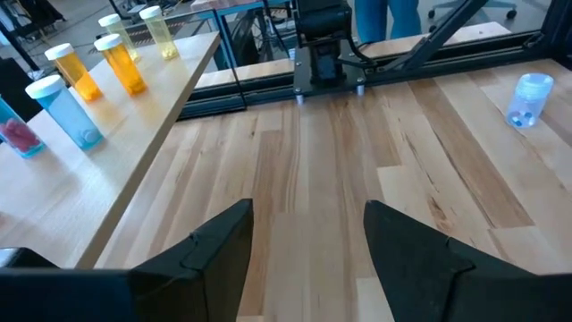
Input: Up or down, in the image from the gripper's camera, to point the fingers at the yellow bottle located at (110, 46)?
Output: up
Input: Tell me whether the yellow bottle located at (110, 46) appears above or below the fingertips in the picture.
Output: above
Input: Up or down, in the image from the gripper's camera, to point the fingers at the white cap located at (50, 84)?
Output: up
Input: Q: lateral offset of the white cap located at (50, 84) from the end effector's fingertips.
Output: 0.199 meters to the left
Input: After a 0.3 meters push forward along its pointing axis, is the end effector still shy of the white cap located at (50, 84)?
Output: nope
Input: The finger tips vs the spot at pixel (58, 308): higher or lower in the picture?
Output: higher
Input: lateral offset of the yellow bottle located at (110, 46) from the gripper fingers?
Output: 0.194 meters to the left
